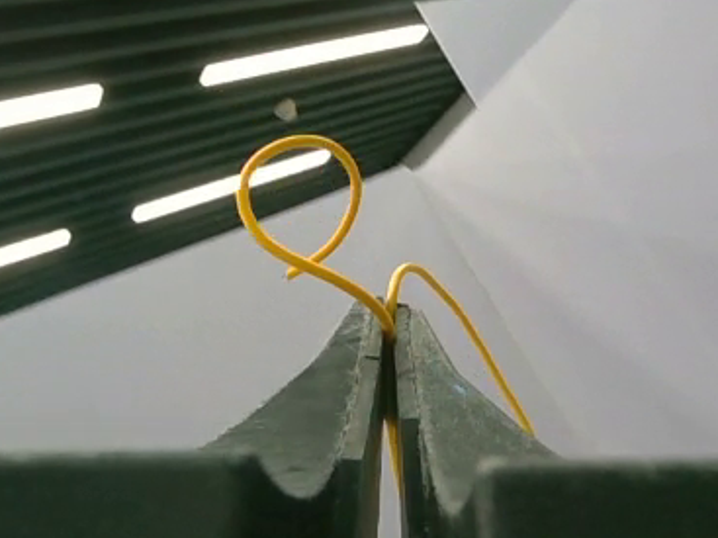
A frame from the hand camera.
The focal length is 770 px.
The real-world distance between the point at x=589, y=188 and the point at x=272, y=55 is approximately 2.16 m.
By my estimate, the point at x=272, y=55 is 2.77 m from the camera.
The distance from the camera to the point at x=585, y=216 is 0.81 m.
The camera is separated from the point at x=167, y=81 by 2.61 m.
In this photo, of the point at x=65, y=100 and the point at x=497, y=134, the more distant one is the point at x=65, y=100.
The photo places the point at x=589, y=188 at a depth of 0.80 m.
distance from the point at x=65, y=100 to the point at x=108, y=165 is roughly 0.56 m
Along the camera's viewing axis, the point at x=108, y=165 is 2.87 m out.
